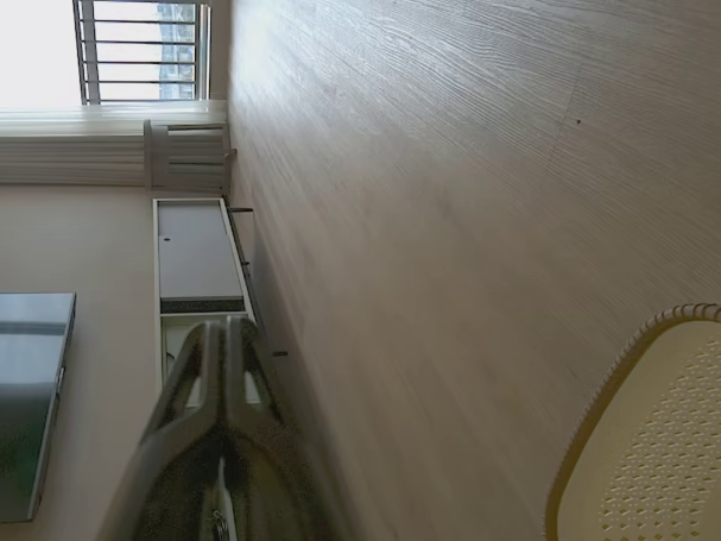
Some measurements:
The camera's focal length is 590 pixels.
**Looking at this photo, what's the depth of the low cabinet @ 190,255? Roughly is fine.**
Around 91 in.

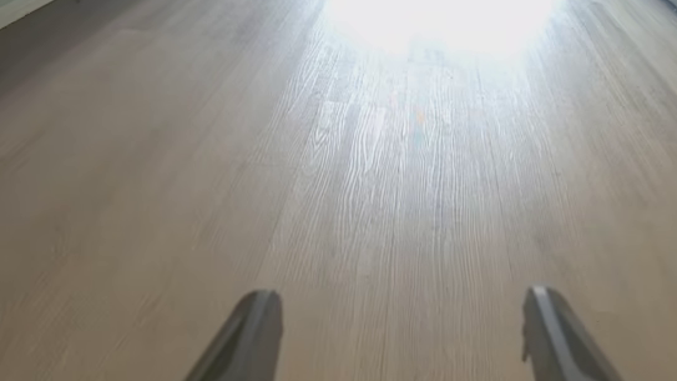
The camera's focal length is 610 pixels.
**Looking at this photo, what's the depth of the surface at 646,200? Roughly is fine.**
Around 42 in.

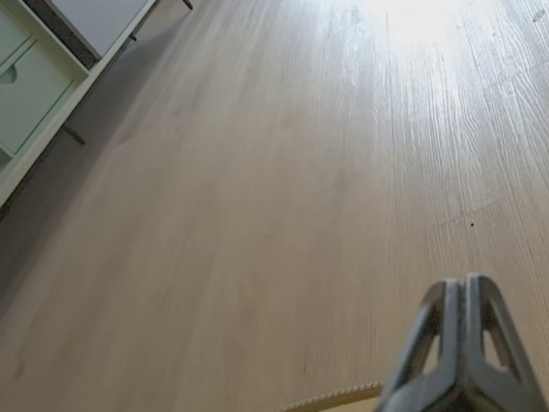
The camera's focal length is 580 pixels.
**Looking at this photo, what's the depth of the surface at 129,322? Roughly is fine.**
Around 45 in.

